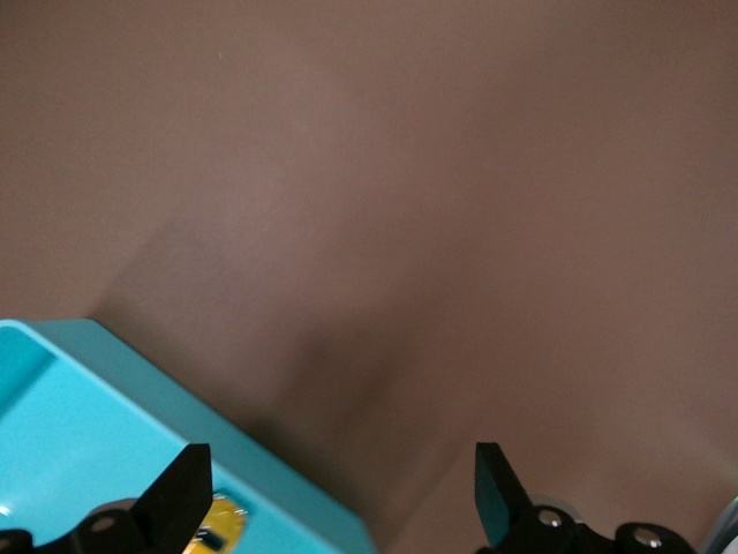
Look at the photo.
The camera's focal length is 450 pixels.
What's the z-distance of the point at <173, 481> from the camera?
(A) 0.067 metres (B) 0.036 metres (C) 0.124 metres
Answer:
(C)
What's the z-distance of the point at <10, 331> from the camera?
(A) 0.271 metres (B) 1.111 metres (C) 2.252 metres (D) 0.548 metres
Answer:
(A)
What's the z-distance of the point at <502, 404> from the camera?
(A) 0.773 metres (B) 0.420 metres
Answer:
(B)
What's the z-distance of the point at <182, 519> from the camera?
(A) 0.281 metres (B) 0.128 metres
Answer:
(B)
